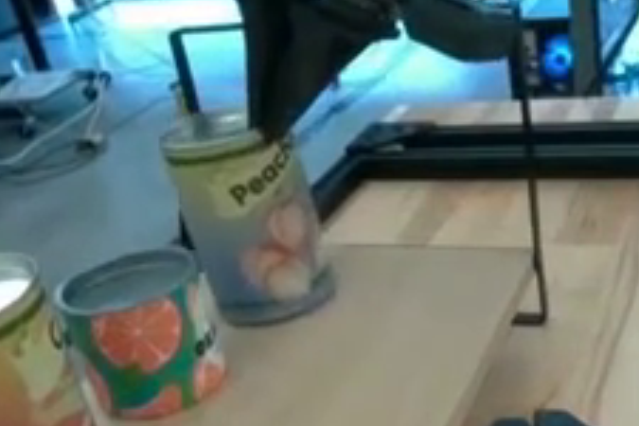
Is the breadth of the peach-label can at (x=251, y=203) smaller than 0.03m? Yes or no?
No.
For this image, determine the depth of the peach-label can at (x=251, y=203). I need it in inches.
About 18.1in.
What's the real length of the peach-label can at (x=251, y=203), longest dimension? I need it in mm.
About 112mm.
